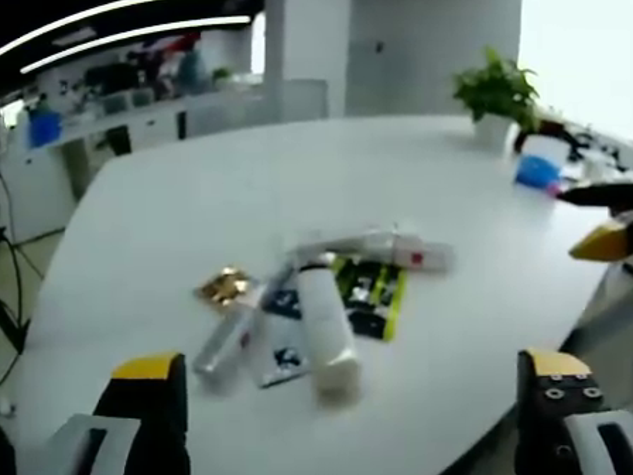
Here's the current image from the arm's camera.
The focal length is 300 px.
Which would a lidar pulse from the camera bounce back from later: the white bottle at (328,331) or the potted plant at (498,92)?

the potted plant

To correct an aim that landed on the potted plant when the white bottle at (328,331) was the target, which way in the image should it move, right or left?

left

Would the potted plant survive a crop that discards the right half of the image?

no

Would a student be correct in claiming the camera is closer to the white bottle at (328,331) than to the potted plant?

yes

